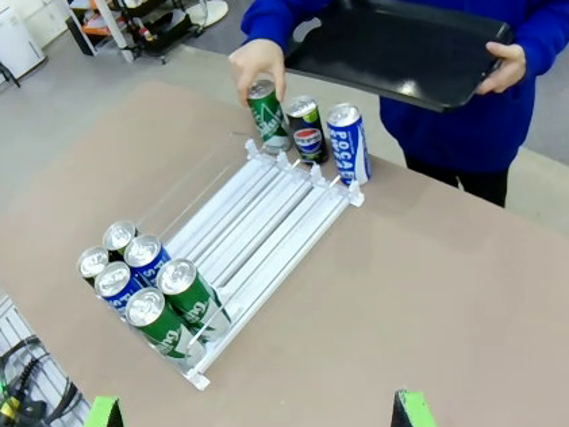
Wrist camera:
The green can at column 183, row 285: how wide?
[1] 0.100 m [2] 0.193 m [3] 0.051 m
3

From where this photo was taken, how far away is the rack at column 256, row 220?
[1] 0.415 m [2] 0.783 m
2

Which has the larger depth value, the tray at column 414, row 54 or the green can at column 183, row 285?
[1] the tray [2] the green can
1

